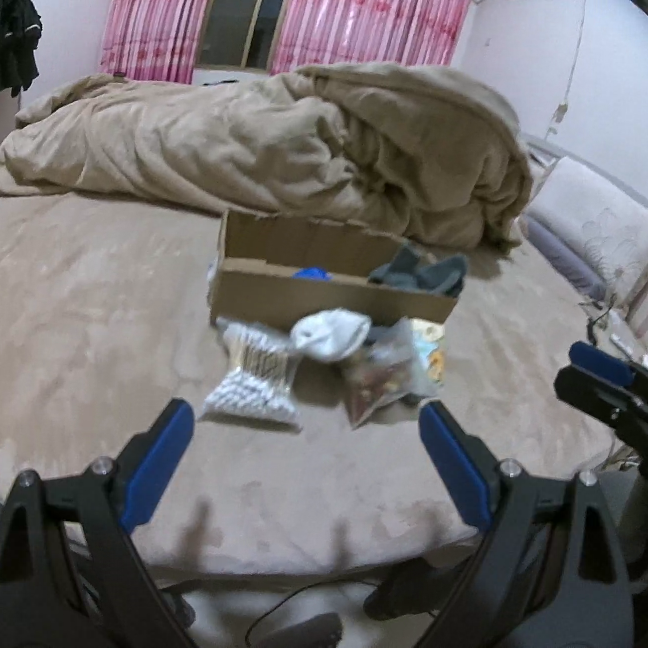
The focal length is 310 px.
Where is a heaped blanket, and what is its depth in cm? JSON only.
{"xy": [256, 139], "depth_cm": 39.8}
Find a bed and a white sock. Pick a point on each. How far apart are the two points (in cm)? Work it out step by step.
Bed: at (56, 324), depth ≈ 22.6 cm
White sock: at (331, 334), depth ≈ 21.1 cm
Offset across the image ≈ 25.9 cm
Depth offset = 22.6 − 21.1 = 1.5 cm
Straight-line distance = √(offset across the image² + depth offset²) = √(25.9² + 1.5²) = 25.9 cm
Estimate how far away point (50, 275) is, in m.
0.269
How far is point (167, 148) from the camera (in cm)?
40.0
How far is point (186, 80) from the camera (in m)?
1.843
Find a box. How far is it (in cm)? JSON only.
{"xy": [331, 298], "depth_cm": 27.0}
